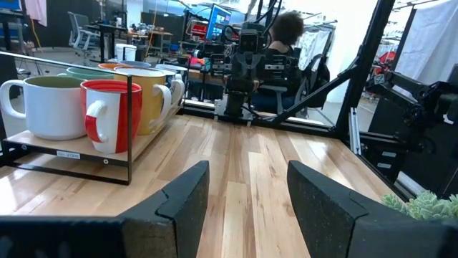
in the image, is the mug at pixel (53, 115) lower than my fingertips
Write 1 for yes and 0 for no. 0
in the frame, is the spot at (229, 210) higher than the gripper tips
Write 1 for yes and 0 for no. 0
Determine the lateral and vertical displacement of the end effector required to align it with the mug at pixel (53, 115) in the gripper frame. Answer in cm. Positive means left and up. 28.9, -4.4
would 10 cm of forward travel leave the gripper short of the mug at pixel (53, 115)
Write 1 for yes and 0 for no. 1
